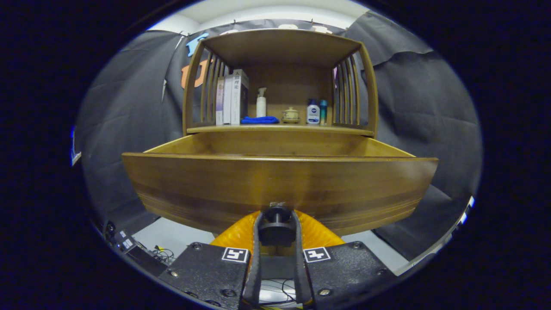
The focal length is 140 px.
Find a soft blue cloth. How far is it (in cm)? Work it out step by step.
Pixel: (267, 119)
Endpoints: (241, 120), (278, 120)
Size in pixels = 278 - 241 = 37 px
Physical size: about 14.3 cm
Depth = focal length * physical size / size in pixels = 140 * 14.3 / 37 = 54.1 cm
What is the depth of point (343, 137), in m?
0.378
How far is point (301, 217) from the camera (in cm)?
12.2
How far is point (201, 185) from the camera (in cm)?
13.3
